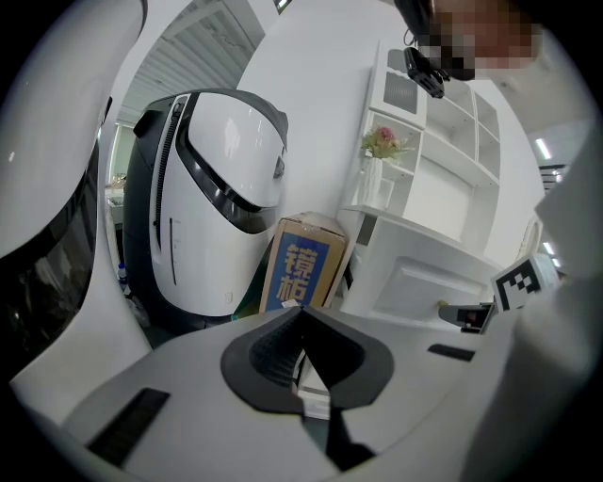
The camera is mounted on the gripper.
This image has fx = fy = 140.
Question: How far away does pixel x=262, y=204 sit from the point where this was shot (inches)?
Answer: 19.4 inches from the camera.

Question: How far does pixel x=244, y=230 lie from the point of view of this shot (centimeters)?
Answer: Close to 43.7 centimeters.

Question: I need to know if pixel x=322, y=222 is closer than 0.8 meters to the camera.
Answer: Yep

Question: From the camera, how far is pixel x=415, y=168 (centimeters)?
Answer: Estimated at 52.0 centimeters.

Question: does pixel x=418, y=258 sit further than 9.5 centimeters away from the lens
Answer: Yep

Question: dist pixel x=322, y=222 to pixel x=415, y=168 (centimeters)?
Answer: Just about 56.8 centimeters.

